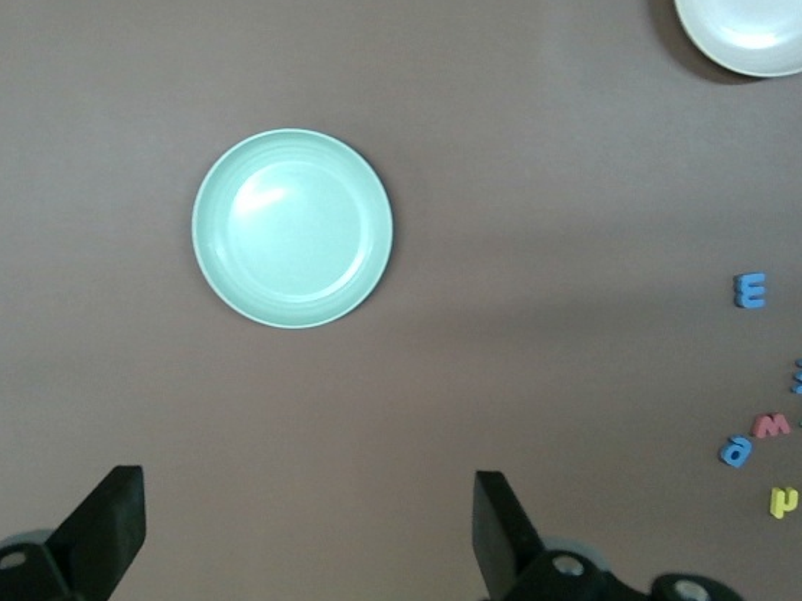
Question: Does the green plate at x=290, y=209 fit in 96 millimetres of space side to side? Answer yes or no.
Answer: no

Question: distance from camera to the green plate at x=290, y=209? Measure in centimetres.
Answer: The depth is 57.8 centimetres.

